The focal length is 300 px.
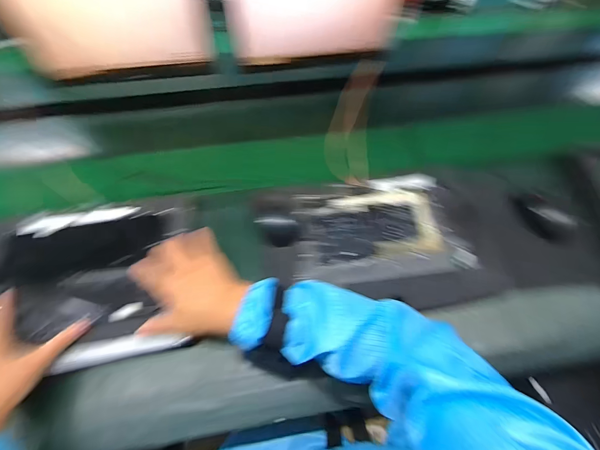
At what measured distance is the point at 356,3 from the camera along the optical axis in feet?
2.06

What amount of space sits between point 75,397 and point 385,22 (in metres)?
0.86

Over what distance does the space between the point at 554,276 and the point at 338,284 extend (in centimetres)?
44.5

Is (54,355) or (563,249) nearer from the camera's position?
(54,355)

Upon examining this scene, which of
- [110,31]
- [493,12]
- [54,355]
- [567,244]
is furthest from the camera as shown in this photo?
[493,12]

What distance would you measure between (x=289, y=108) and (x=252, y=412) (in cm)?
68.0

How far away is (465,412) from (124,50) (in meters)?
0.86

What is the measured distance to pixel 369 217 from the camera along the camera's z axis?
0.53 metres

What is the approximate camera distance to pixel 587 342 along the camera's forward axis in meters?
0.54

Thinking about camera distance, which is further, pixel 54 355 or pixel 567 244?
pixel 567 244

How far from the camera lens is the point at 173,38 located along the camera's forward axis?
66.6 centimetres

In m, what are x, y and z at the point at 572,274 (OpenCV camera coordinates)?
(0.503, 0.092, 0.548)

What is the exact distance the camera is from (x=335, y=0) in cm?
63.3

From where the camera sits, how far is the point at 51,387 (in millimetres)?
404

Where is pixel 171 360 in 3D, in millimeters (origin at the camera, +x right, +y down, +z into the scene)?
(-183, 193, 424)

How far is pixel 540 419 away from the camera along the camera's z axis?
237 mm

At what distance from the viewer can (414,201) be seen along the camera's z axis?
0.54 meters

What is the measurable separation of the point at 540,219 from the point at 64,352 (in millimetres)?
823

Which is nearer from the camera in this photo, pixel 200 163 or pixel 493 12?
pixel 200 163

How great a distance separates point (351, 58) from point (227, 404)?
738mm

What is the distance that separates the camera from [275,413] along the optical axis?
431 mm

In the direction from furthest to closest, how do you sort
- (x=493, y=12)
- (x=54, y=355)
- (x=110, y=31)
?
(x=493, y=12) → (x=110, y=31) → (x=54, y=355)

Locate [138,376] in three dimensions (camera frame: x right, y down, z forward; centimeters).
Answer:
(-22.6, 21.2, 41.6)
